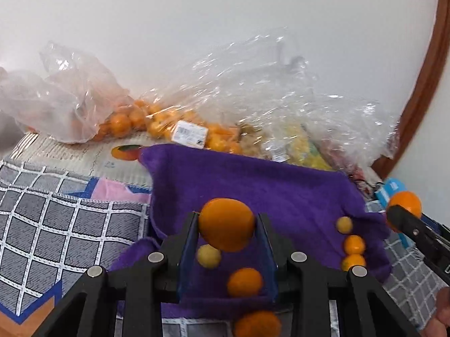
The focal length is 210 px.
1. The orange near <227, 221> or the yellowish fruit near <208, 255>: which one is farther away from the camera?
The yellowish fruit is the farther one.
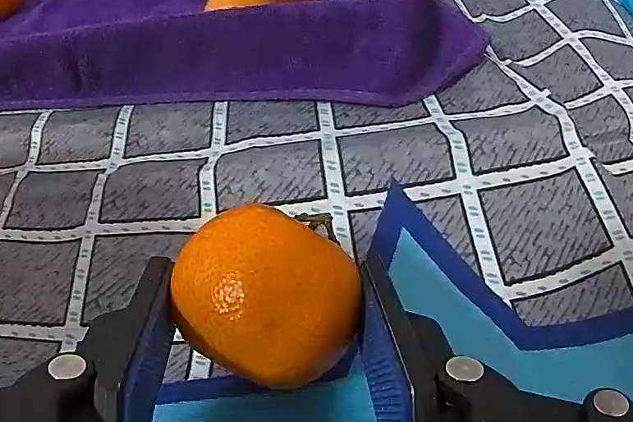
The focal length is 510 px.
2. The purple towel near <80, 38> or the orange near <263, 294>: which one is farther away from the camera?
The purple towel is the farther one.
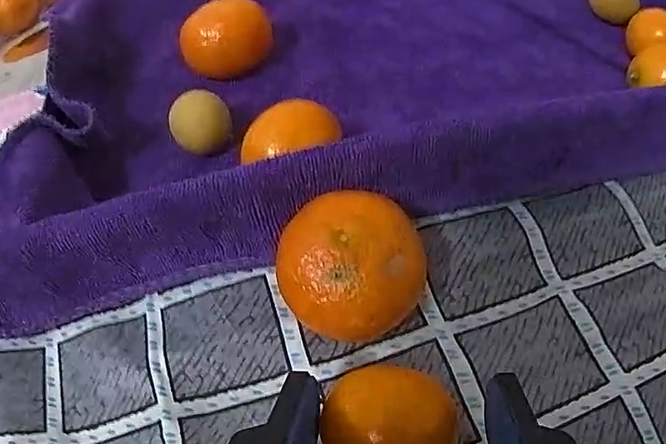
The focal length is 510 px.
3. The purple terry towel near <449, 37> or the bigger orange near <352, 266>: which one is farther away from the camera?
The purple terry towel is the farther one.
